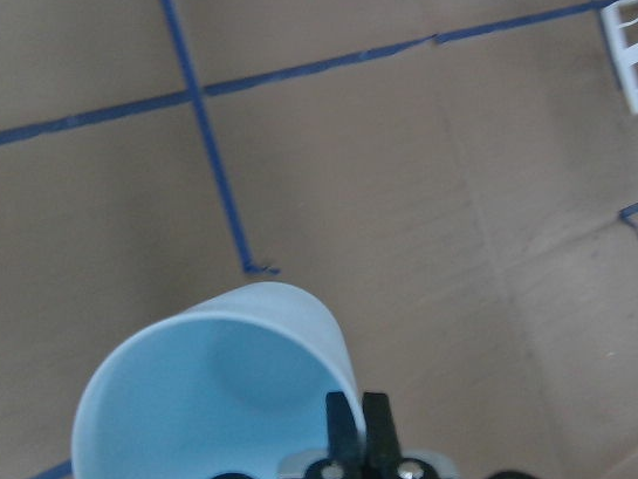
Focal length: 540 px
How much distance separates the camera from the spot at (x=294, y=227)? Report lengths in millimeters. 478 mm
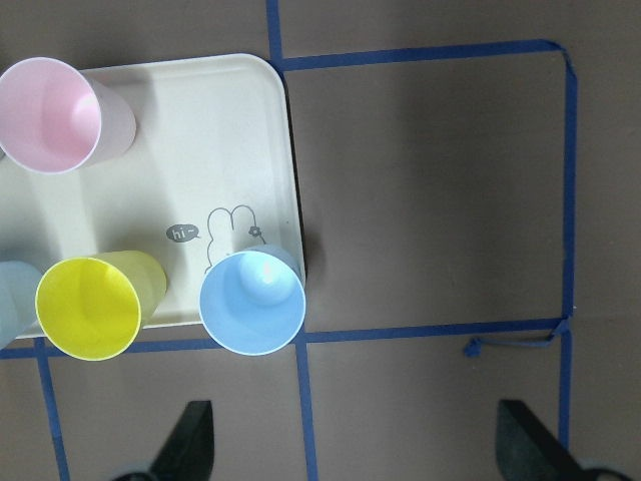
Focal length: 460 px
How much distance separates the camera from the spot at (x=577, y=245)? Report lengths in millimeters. 406 mm
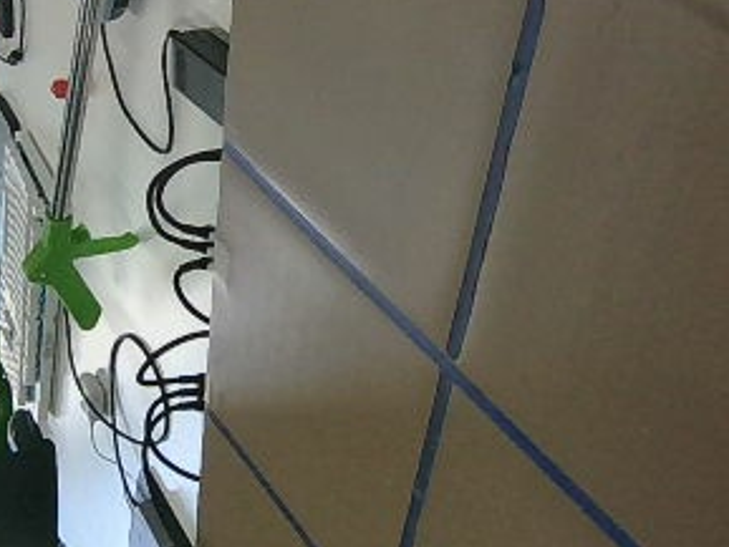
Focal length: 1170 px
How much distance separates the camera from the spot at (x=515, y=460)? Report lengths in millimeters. 594 mm
